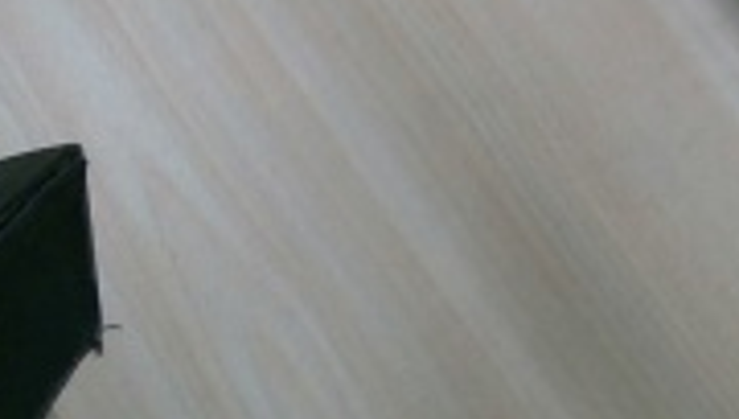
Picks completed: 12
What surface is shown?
It is a pale surface with a wood-grain look.
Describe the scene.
A pale, wood-grained surface fills most of the view, with its streaks running diagonally. A dark, angular object pokes in from the left, and the picture is rather blurry.
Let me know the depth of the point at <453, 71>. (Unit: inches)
9
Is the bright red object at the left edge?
The object at the left edge is not red; it is very dark, close to black.
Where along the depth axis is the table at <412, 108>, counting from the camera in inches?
9
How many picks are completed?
12 picks have been completed.
